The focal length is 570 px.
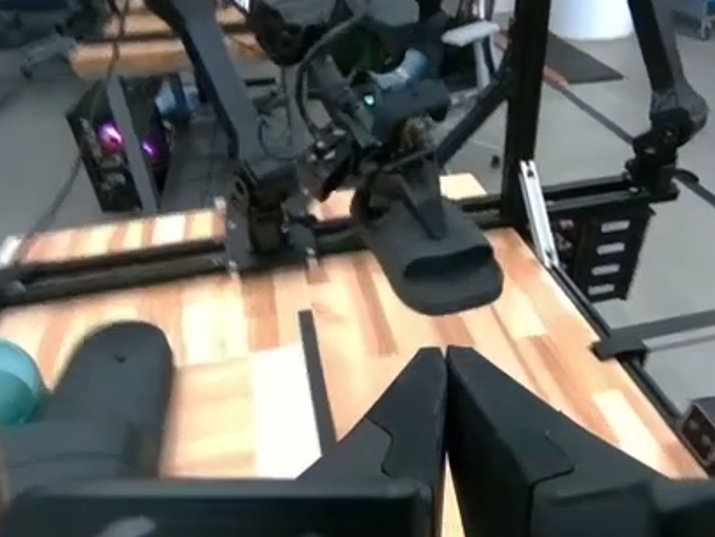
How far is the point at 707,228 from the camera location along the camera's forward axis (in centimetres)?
244.9

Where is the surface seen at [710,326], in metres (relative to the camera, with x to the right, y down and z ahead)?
(1.270, 0.208, 1.941)

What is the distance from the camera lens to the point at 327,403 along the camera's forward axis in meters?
0.417

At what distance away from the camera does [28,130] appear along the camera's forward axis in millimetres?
3521

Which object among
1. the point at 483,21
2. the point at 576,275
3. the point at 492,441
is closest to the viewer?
the point at 492,441

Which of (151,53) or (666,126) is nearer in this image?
(666,126)

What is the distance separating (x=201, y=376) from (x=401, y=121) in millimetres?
258

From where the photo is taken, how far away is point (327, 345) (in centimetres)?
68.1

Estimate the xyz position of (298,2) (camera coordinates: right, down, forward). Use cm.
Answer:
(-5.7, -25.9, 55.7)

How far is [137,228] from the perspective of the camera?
3.004 feet

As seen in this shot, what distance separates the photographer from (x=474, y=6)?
262.9cm

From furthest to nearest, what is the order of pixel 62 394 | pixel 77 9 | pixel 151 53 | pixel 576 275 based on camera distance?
pixel 77 9 → pixel 151 53 → pixel 576 275 → pixel 62 394

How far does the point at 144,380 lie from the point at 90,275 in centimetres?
46.5

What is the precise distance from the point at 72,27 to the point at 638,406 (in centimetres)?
478.0

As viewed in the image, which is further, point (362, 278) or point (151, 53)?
point (151, 53)

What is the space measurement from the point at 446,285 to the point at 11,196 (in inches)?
116.03

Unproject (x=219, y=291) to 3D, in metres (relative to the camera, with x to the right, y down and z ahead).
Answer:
(-0.185, 0.031, 0.779)

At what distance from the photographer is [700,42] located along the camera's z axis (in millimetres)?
4741

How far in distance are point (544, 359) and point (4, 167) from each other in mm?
3300

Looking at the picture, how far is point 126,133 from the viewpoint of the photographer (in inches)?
82.27

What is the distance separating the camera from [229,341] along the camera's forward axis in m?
0.695

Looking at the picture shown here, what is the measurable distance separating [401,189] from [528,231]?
402 mm

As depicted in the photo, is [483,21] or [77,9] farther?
[77,9]
